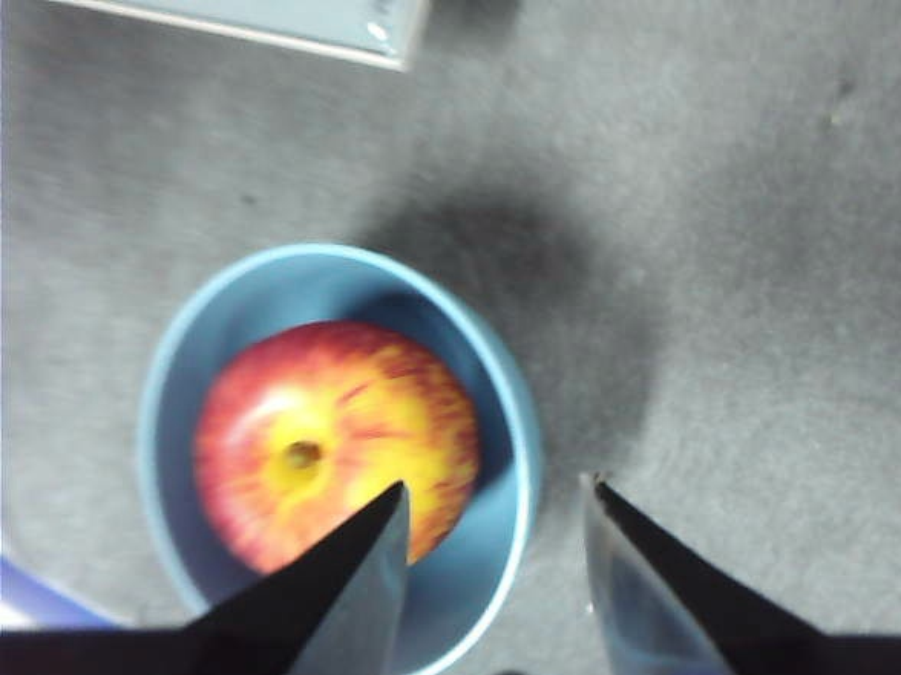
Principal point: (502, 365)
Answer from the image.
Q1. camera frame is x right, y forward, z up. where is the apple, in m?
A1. [-0.044, 0.173, -0.012]

